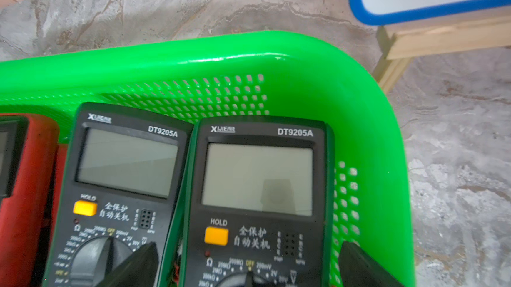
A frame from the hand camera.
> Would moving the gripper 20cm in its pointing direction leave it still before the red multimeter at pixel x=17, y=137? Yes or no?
no
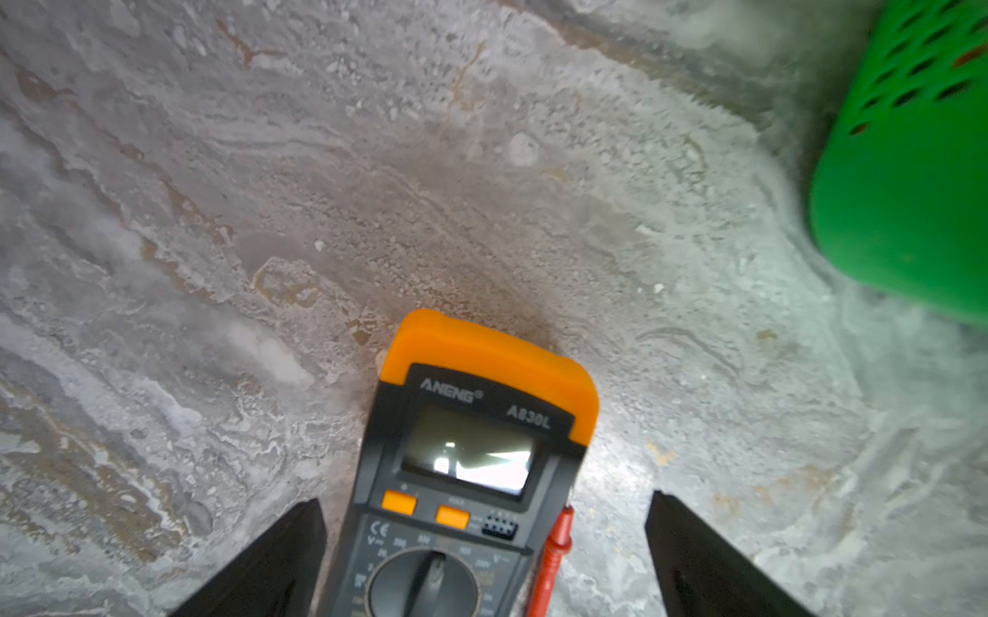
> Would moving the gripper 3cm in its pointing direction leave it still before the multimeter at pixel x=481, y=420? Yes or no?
no
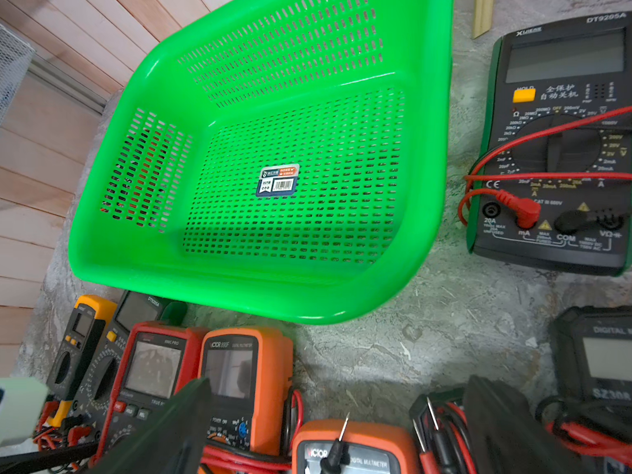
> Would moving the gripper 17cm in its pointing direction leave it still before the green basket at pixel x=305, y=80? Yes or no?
yes
